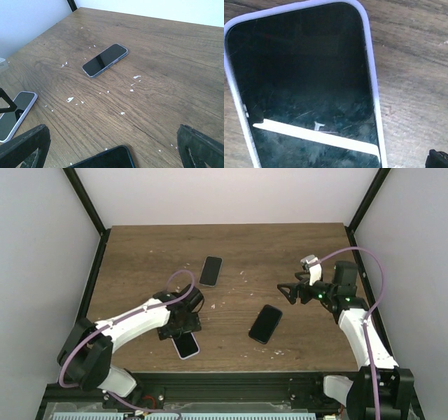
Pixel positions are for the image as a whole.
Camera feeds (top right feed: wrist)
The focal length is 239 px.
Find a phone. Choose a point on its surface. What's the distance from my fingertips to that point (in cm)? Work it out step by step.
Where the fingertips would meet: at (314, 166), depth: about 9.5 cm
Phone: at (305, 114), depth: about 12.9 cm
Forward = object depth - fingertip depth = 12.9 - 9.5 = 3.4 cm
Right of the fingertips: about -0.5 cm
Down from the fingertips: about -1.6 cm
Distance = sqrt(forward^2 + right^2 + down^2) = sqrt(3.4^2 + (-0.5)^2 + (-1.6)^2) = 3.8 cm
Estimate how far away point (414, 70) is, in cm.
13.4
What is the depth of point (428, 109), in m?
0.140
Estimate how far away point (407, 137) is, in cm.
14.5
